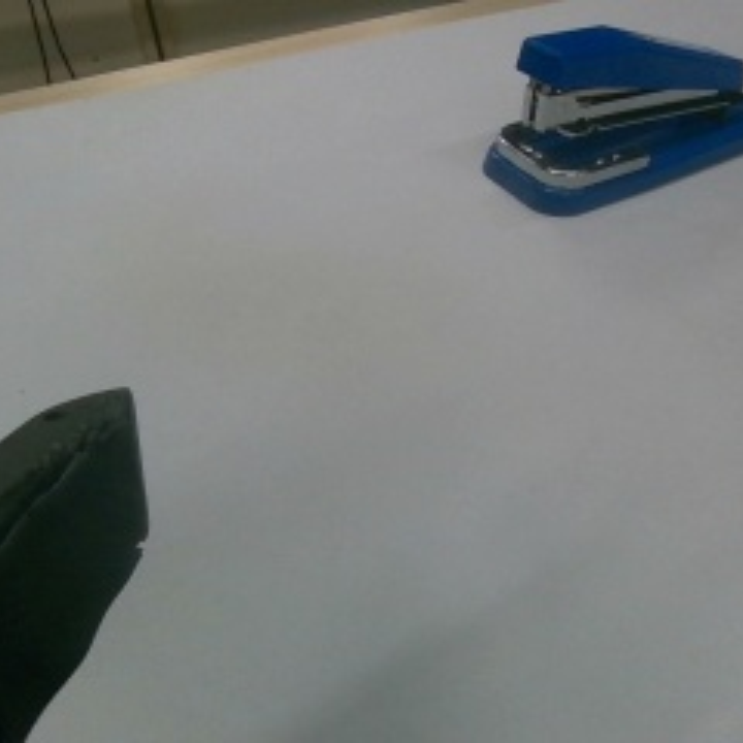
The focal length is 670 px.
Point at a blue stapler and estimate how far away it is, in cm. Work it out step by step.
Pixel: (642, 112)
Edges: (490, 148), (741, 59)
Span in the image = sqrt((741 - 490)**2 + (148 - 59)**2) = 266 px
Actual span ~ 11.5 cm
Distance from the camera = focal length * actual span / span in the image = 670 * 11.5 / 266 = 29.0 cm
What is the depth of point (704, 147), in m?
0.292
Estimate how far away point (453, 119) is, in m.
0.339
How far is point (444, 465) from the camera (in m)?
0.183
